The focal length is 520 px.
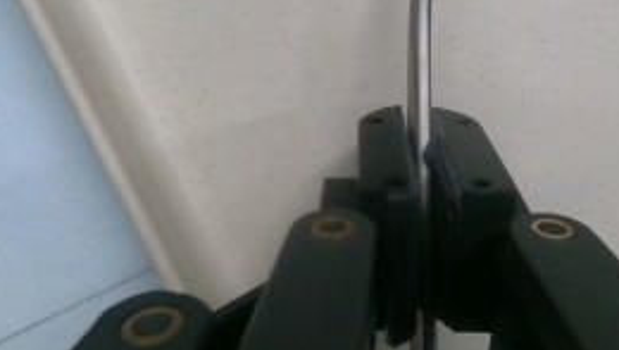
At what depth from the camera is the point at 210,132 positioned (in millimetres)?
108

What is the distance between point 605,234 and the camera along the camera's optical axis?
0.112 m

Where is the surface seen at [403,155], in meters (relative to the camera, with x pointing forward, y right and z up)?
(0.087, 0.016, 0.003)

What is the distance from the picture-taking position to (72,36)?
104 millimetres

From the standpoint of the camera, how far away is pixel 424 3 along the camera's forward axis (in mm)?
102

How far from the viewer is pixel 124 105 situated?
0.344 feet

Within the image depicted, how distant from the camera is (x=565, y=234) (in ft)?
0.238

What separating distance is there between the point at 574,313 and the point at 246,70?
0.255ft

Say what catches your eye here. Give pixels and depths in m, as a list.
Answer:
- fork (422, 48): 0.099 m

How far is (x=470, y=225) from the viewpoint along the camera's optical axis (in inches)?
3.03

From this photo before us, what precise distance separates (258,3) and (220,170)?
0.116 ft

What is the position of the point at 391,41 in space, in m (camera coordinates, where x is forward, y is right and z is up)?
(0.112, 0.018, 0.029)

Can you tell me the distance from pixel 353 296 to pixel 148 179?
55 mm

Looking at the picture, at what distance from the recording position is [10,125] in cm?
10.8
